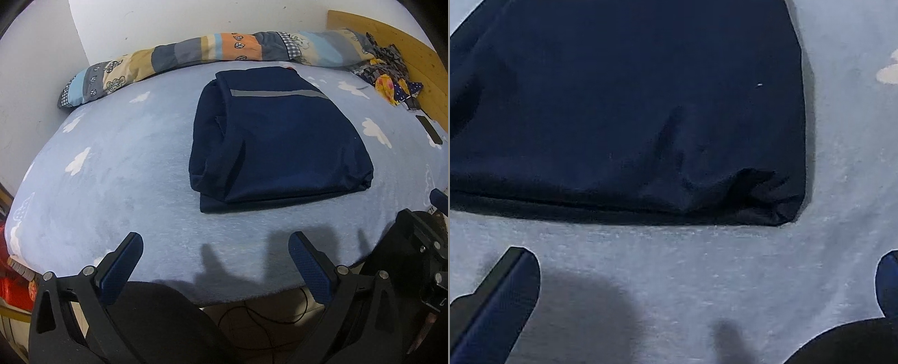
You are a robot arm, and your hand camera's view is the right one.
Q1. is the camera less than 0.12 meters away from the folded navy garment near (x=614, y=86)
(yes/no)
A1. No

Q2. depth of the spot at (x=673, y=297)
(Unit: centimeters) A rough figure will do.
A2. It's about 21 centimeters away.

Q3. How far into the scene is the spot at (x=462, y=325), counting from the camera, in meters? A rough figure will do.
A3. It's 0.08 meters away.

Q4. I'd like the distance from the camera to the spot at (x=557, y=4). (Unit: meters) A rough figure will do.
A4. 0.28 meters or so.

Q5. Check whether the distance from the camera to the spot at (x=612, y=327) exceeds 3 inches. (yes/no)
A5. Yes

